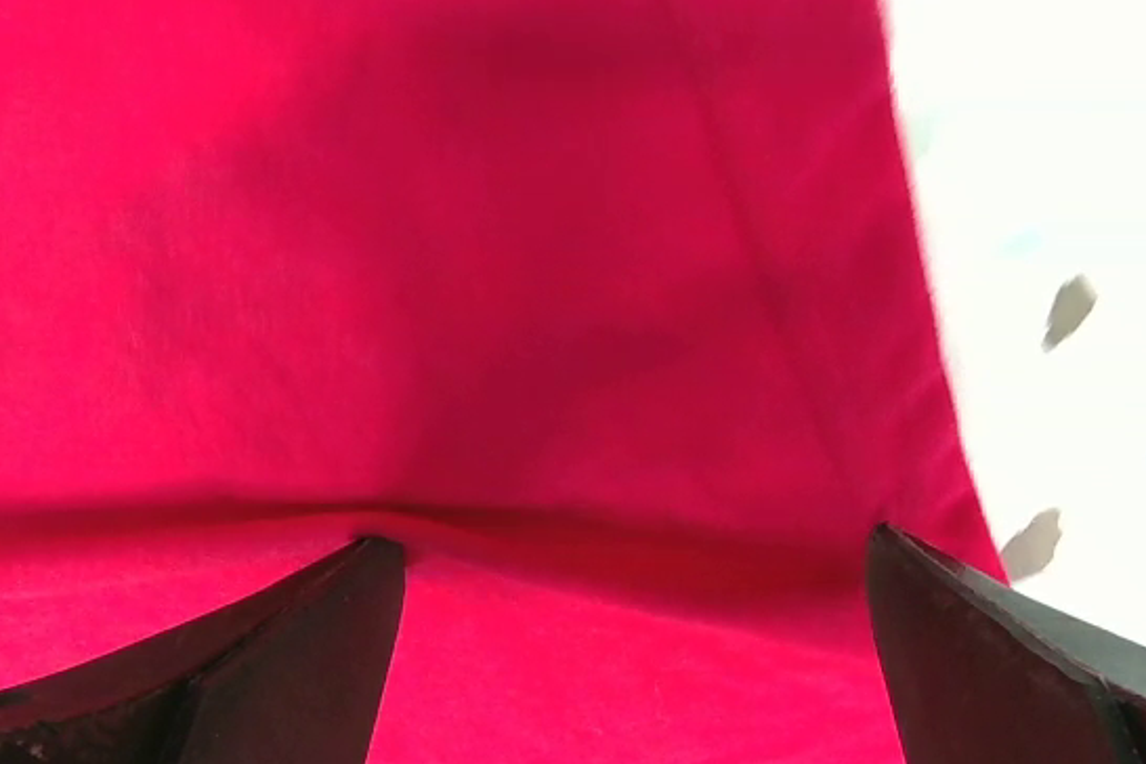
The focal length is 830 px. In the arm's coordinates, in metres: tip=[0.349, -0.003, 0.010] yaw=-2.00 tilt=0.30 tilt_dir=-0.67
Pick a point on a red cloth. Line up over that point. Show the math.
Red cloth: at (487, 248)
Going straight down, the gripper lands at: (629, 544)
Gap right in the image ≈ -0.020 m
Gap up in the image ≈ 0.056 m
Image right, in the arm's axes = (cos(yaw), sin(yaw)) = (cos(-2.00), sin(-2.00)) = (-0.416, -0.909)
Image up, in the arm's axes = (-sin(yaw), cos(yaw)) = (0.909, -0.416)
Move = gap right × image right + gap up × image up = -0.020 × (-0.416, -0.909) + 0.056 × (0.909, -0.416) = (0.059, -0.005) m
Target = tip + move = (0.349, -0.003) + (0.059, -0.005) = (0.408, -0.008) m
Distance to move = √(0.059² + (-0.005)²) = 0.059 m
Lined up already (within 0.02 m)? 0.059 ≥ 0.02, so no
